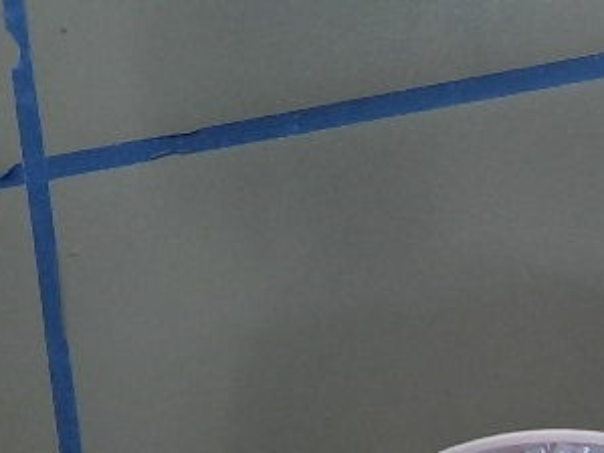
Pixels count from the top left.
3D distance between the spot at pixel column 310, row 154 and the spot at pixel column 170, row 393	12 centimeters.
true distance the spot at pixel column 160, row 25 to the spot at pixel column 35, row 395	17 centimeters.
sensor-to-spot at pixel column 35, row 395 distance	41 centimeters.
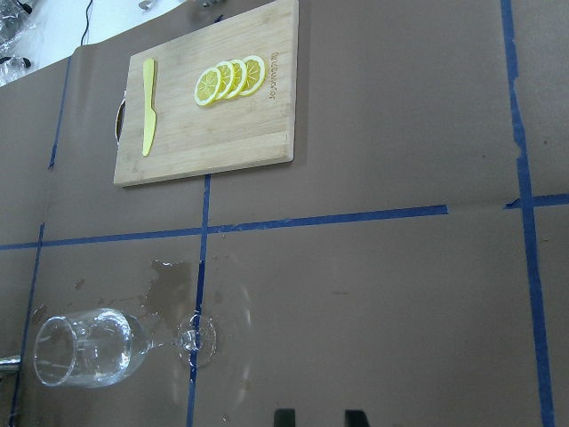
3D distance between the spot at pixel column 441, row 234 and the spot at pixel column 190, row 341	35 centimeters.
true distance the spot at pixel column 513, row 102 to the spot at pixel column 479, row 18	11 centimeters.
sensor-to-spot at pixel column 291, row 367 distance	47 centimeters.
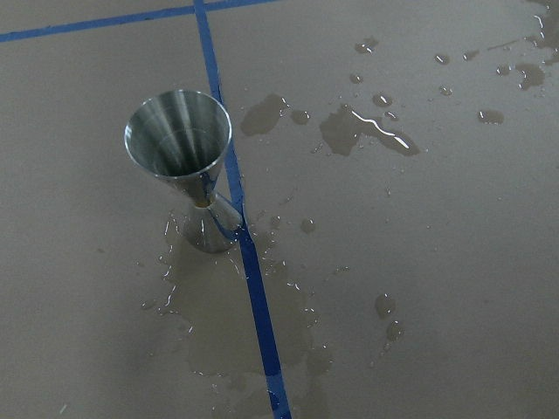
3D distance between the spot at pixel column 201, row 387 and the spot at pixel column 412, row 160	22 centimeters.
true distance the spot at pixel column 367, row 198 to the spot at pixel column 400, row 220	3 centimeters.
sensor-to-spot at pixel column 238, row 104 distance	33 centimeters.
